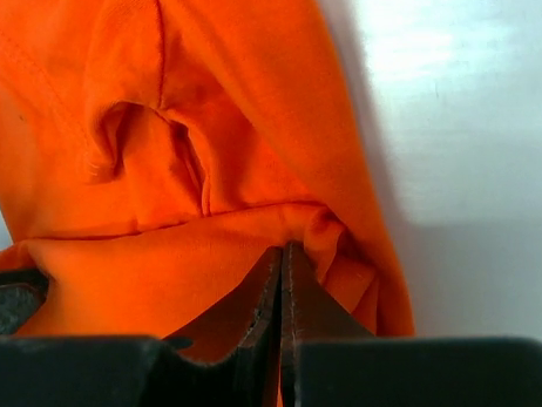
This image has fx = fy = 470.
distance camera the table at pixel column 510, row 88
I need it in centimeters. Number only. 10.9
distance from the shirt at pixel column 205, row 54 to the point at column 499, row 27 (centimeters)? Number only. 8.5
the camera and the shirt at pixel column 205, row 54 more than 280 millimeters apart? Nope.
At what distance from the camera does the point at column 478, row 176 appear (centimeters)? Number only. 11.9
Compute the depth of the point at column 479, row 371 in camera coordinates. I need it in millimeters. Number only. 32
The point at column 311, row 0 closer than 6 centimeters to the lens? Nope.
